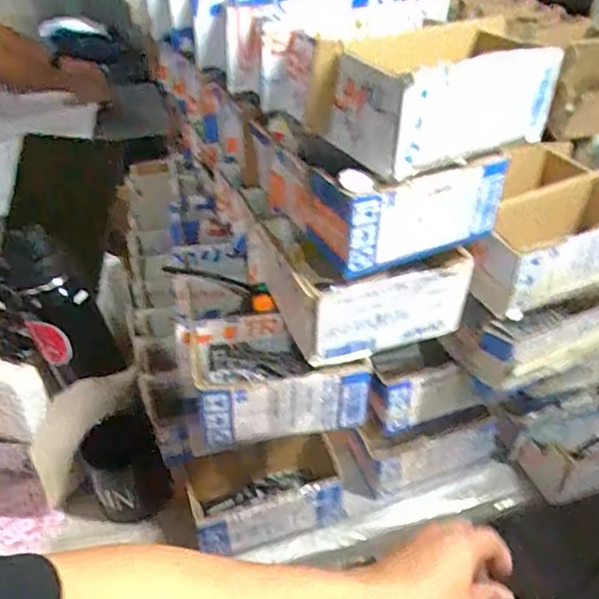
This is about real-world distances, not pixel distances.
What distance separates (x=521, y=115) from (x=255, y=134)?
0.242 m

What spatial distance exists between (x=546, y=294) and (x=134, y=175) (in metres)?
0.682

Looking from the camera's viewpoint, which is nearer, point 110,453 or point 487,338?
point 487,338

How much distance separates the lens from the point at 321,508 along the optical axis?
0.613 metres

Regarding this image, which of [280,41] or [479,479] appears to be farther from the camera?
[479,479]

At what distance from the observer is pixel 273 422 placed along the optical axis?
0.512 m

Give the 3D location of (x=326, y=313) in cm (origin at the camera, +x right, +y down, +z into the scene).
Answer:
(2.2, 1.1, 46.3)

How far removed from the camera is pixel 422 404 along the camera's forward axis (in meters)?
0.617

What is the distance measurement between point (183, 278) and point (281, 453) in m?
0.233

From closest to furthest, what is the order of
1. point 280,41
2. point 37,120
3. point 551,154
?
1. point 280,41
2. point 551,154
3. point 37,120

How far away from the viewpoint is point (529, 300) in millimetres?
519

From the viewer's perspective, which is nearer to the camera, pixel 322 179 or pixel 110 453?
pixel 322 179

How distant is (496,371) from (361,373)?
0.134m

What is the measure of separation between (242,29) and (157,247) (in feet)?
1.334

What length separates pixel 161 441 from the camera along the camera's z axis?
582 mm

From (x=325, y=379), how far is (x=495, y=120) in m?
0.247

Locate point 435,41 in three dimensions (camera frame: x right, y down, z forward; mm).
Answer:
(108, -205, 451)

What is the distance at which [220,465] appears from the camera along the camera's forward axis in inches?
25.89

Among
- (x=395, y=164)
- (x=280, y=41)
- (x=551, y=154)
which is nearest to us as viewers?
(x=395, y=164)

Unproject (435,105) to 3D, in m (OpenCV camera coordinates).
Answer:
(0.094, -0.134, 0.392)

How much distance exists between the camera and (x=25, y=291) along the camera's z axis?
24.77 inches

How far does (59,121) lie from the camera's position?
5.696 feet

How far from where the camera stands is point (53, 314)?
66.0 cm
